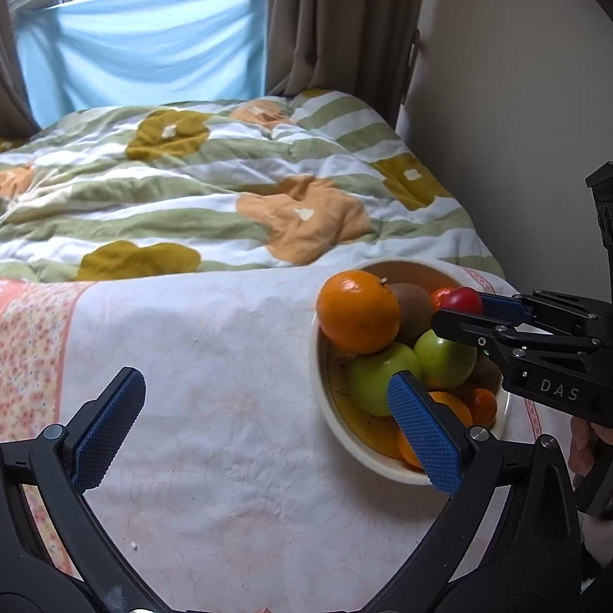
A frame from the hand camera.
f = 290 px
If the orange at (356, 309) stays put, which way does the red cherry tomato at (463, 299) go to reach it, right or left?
left
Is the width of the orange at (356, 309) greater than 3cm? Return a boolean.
true
